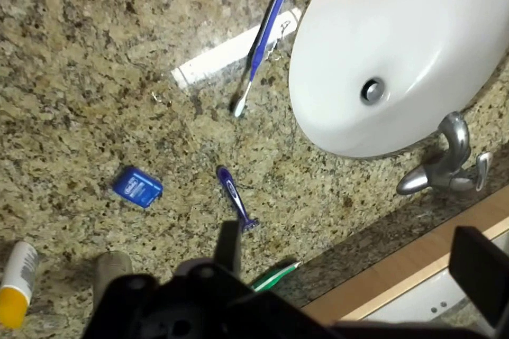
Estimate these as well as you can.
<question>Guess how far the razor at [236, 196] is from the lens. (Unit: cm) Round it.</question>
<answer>57 cm</answer>
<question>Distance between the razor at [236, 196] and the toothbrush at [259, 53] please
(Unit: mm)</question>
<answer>203 mm</answer>
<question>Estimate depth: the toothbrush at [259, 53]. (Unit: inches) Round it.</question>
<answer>19 in</answer>
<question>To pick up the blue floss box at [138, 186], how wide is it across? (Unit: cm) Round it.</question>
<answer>6 cm</answer>
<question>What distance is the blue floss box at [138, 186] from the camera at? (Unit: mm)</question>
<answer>499 mm</answer>
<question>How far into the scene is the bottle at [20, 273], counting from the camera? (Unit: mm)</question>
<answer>447 mm</answer>
